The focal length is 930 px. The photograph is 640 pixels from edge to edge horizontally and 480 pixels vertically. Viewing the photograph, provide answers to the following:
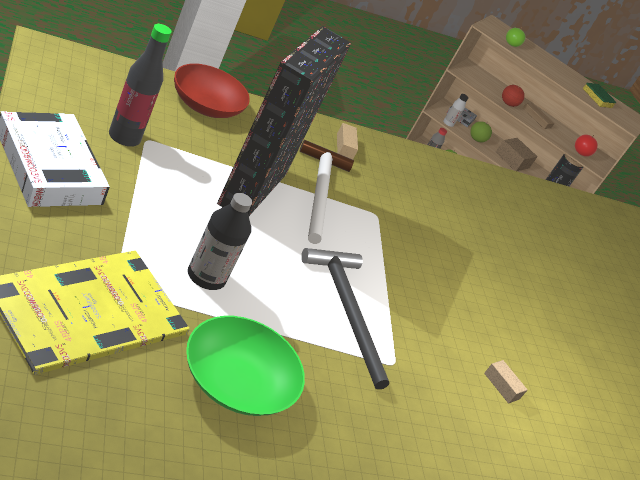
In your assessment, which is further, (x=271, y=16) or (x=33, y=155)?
(x=271, y=16)

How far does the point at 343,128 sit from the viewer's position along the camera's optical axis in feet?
6.478

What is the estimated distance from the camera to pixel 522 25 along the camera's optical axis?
16.463 ft

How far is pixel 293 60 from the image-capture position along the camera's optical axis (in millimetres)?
1499

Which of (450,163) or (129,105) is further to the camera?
(450,163)

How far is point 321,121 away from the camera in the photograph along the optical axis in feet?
6.641

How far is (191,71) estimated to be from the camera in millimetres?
1899

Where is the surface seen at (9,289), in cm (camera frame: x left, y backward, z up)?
(43.4, -130.5, -6.9)

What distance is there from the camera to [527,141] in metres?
3.414

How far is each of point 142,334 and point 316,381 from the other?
0.916 ft

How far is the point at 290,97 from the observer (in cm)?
150.5

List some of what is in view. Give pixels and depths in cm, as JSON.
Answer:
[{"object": "bottle", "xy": [221, 244], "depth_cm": 142.9}, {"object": "bowl", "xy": [245, 365], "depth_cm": 139.6}]

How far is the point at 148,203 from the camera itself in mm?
1584

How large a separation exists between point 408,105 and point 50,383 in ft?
10.309

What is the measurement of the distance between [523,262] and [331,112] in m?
2.030

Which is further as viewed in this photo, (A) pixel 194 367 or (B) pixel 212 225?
(B) pixel 212 225

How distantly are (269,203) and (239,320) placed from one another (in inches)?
14.41

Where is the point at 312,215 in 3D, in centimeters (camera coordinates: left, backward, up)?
(1.4, -172.2, 4.5)
